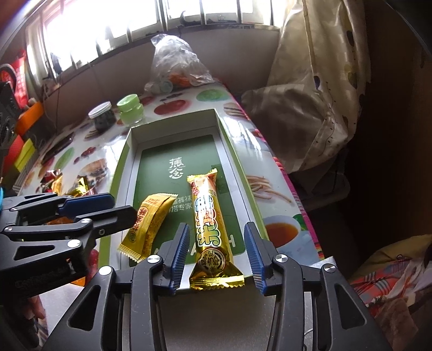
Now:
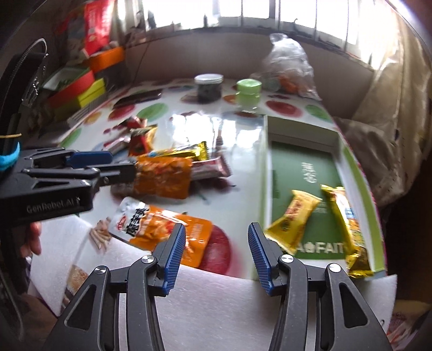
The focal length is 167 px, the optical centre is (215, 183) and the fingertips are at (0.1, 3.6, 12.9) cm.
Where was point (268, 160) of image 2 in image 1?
[128, 174]
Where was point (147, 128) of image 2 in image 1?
[55, 179]
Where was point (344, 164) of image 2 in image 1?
[223, 141]
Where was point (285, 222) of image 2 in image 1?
[132, 233]
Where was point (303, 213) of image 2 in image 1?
[147, 219]
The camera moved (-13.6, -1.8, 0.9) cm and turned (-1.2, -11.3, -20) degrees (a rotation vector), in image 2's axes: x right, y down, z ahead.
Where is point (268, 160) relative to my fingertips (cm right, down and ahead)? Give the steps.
In image 1: (128, 174)
Lens distortion: too large to triangulate
Estimated depth ~ 23.3 cm
Right of the camera ~ 7.8 cm
Down from the camera ~ -3.4 cm
Offset = (right, down, depth) - fingertips = (7.8, -3.4, 23.3) - (0.1, 3.6, 12.9) = (7.7, -7.0, 10.4) cm
Between the fingers? no
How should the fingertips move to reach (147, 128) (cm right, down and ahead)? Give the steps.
In image 1: (55, 179)
Lens distortion: too large to triangulate
Estimated depth ~ 25.0 cm
Right of the camera ~ -11.3 cm
Down from the camera ~ -9.3 cm
Offset = (right, down, depth) - fingertips = (-11.3, -9.3, 25.0) - (0.1, 3.6, 12.9) = (-11.4, -12.9, 12.1) cm
Between the fingers? no
